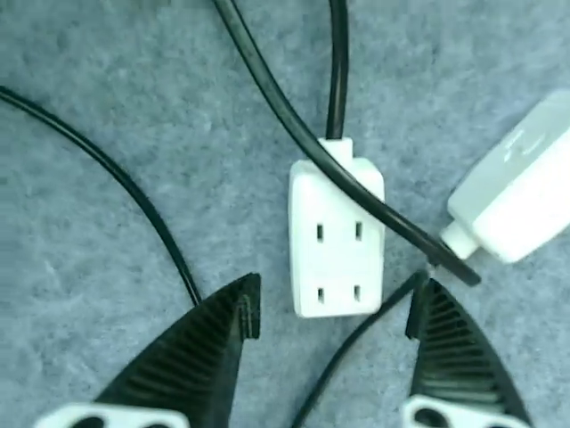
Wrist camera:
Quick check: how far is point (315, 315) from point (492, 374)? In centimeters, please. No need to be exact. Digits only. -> 6
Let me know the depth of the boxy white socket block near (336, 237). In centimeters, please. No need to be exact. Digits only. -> 13
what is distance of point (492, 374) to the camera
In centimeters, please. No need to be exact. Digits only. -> 9
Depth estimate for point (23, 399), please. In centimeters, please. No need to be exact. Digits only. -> 18
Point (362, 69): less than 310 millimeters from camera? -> yes
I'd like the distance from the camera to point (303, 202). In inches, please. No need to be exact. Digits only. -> 5
